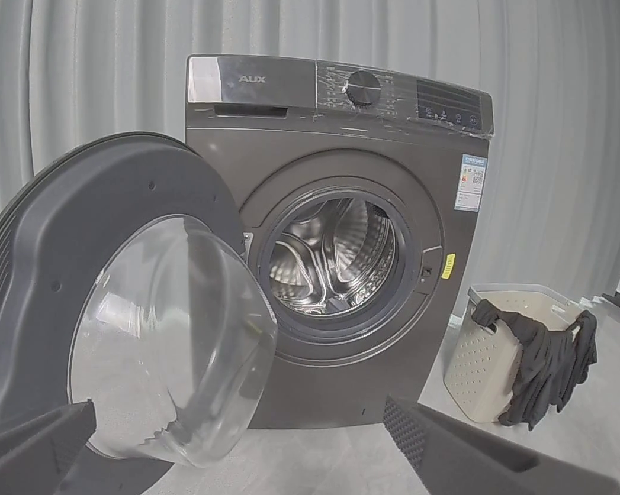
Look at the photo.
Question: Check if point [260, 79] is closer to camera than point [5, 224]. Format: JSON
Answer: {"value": false}

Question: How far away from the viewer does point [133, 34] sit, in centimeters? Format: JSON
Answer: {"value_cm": 75.0}

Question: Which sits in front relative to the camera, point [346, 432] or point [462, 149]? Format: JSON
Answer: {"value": "point [462, 149]"}

